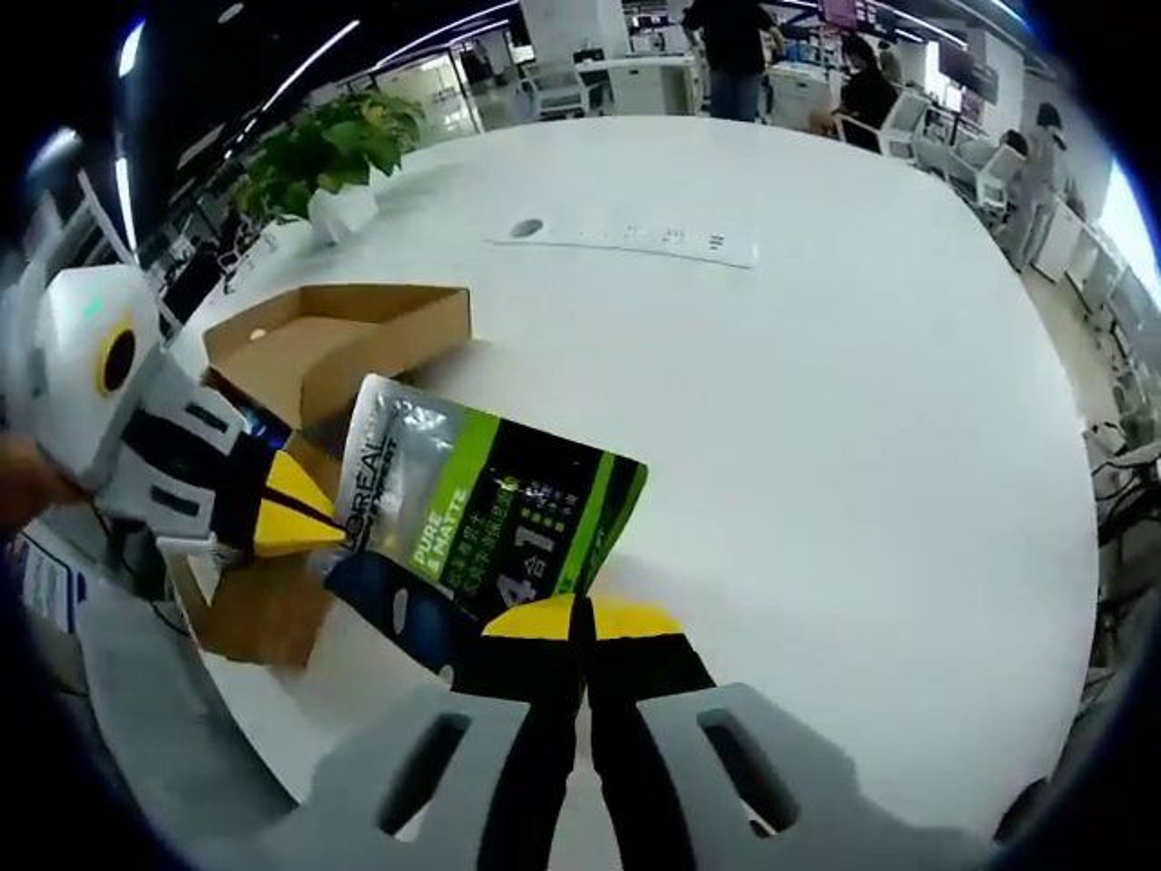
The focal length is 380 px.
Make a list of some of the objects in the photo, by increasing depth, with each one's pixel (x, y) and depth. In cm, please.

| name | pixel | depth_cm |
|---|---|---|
| dark blue item | [396, 601] | 14.7 |
| dark blue item | [262, 425] | 23.2 |
| open cardboard box | [303, 354] | 26.9 |
| white power strip | [735, 251] | 30.9 |

